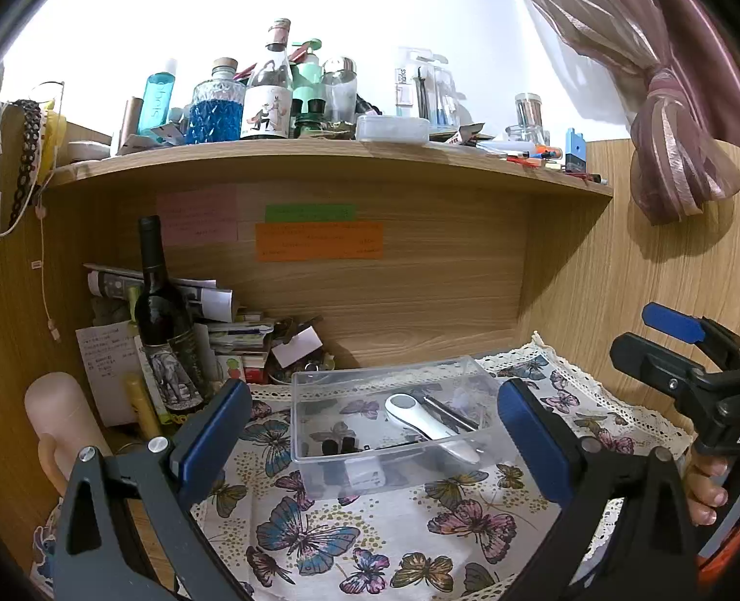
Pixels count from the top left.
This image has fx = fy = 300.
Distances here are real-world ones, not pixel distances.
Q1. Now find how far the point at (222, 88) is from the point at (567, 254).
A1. 57.7 centimeters

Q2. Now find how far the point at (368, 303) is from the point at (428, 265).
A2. 12.8 centimeters

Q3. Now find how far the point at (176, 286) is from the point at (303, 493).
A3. 27.8 centimeters

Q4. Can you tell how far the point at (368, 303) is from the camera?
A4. 51.9 centimeters

